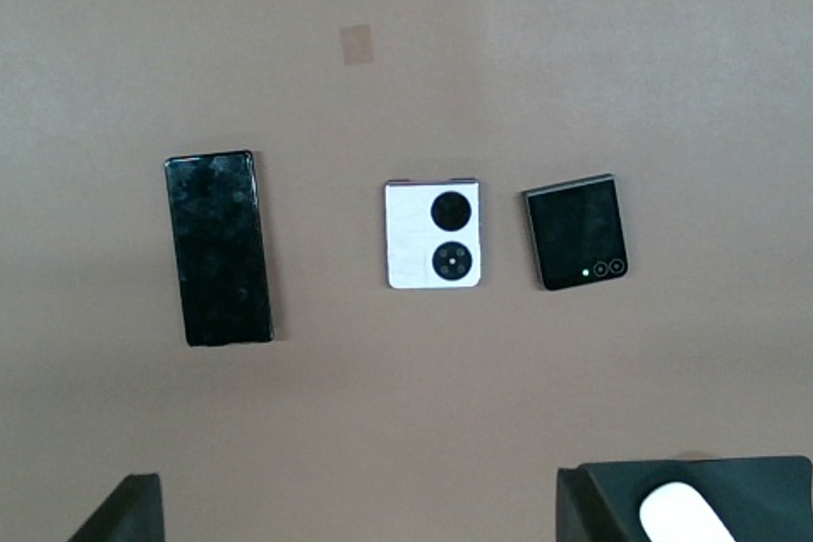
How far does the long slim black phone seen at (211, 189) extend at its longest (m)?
0.153
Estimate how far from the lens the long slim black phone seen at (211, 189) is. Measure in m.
0.531
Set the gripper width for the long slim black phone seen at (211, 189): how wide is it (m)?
0.070
